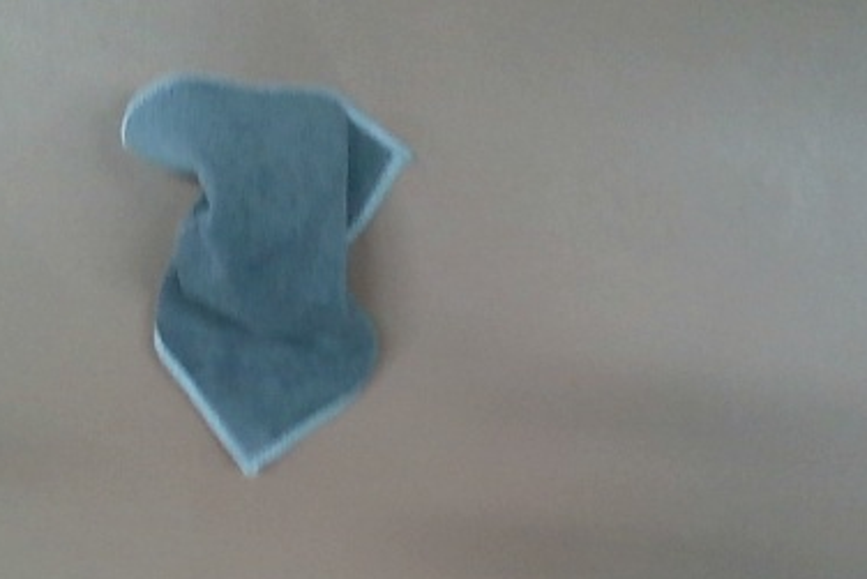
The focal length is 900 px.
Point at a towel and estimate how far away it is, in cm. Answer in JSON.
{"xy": [240, 266], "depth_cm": 40.4}
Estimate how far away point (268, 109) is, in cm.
40.7
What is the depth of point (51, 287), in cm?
48.4
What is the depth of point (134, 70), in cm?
46.1
